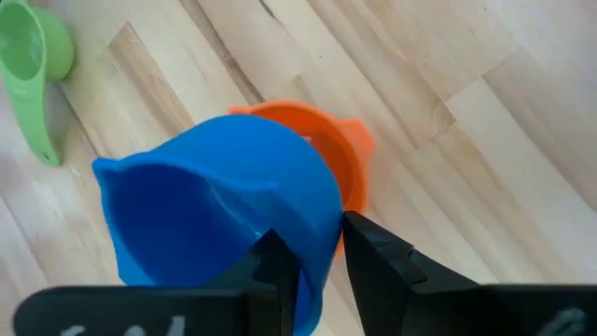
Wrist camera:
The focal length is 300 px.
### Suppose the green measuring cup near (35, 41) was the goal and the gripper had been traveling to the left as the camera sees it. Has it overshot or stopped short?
stopped short

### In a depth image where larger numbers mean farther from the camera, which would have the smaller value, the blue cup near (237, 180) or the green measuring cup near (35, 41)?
the blue cup

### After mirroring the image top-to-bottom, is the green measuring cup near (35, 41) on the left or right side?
left

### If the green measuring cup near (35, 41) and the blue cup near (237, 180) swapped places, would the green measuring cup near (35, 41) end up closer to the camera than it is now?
yes

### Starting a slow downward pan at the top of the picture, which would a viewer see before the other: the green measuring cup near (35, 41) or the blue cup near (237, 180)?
the green measuring cup

